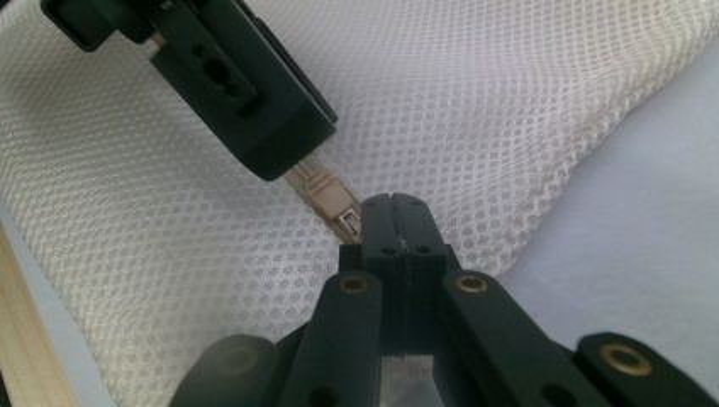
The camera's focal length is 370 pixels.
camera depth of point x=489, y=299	64 millimeters
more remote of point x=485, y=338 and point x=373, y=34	point x=373, y=34
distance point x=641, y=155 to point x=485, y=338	119 millimeters
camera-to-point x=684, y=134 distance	133 millimeters
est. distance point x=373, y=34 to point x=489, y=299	140 millimeters
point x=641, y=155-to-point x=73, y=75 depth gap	22 millimeters
